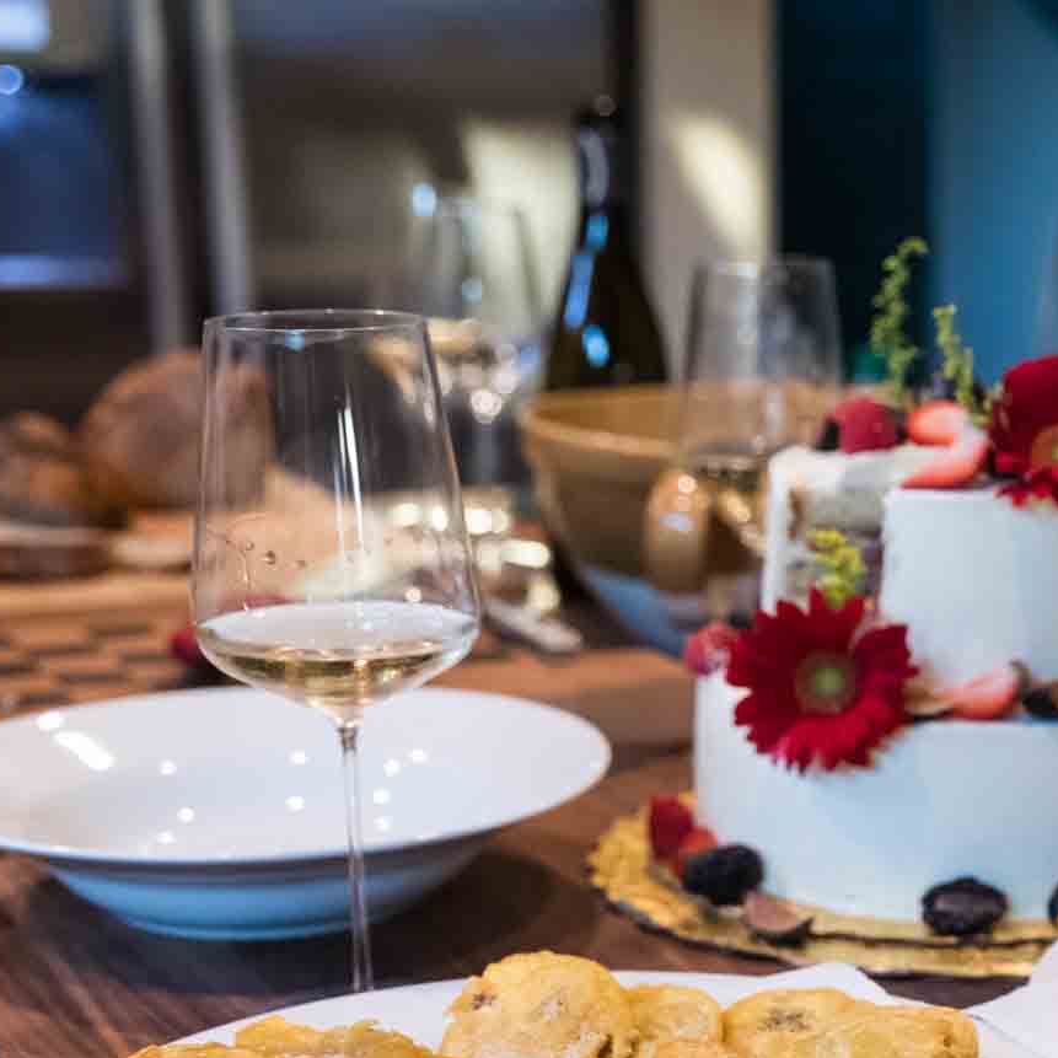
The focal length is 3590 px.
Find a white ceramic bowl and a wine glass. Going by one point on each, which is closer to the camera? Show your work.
White ceramic bowl: at (251, 800), depth ≈ 131.7 cm
Wine glass: at (327, 527), depth ≈ 107.4 cm
Comparison: 107.4 < 131.7
Closer: wine glass
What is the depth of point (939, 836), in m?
1.225
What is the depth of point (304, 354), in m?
1.064
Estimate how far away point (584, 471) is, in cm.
158.7
